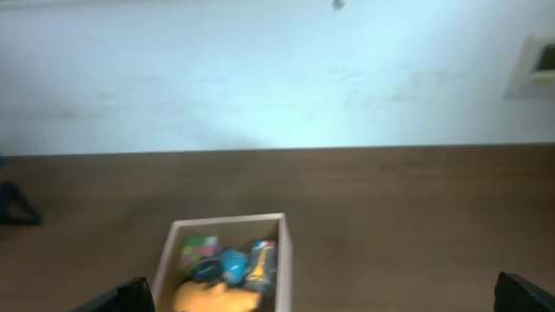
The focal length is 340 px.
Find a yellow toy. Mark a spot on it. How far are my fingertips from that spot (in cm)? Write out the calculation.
Where the fingertips would meet: pixel (313, 295), depth ≈ 9.5 cm
Yellow toy: pixel (218, 306), depth ≈ 50.1 cm
Forward = object depth − fingertip depth = 50.1 − 9.5 = 40.6 cm
Right of the fingertips ≈ -14.2 cm
Down from the fingertips ≈ 16.6 cm
Distance = √(forward² + right² + down²) = √(40.6² + (-14.2)² + 16.6²) = 46.1 cm
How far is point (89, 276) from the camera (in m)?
0.625
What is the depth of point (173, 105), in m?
0.761
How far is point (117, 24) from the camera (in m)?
0.637
